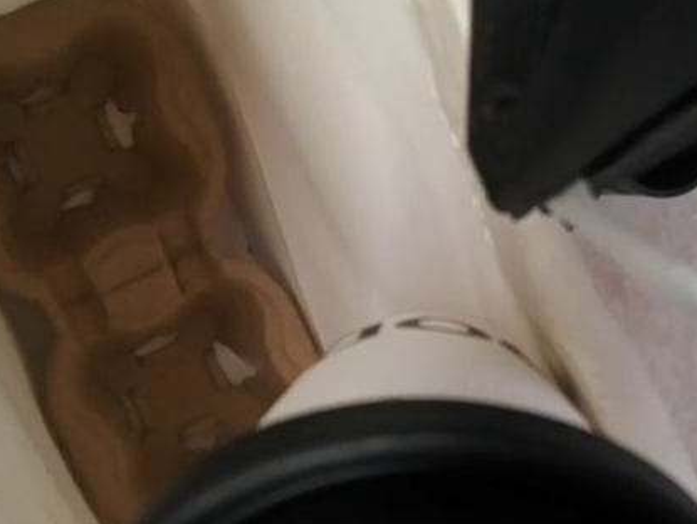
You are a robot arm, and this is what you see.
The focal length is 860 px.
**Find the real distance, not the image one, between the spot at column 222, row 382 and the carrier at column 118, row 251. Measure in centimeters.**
~6.9 centimetres

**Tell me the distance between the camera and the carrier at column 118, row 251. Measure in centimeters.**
~33.8 centimetres

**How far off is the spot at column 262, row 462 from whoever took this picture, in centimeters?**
~8.4 centimetres

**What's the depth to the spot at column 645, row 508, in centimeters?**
~8.2 centimetres

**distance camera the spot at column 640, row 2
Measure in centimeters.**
~6.6 centimetres

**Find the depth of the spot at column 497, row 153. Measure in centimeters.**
~11.2 centimetres

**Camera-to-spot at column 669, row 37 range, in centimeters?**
~7.1 centimetres

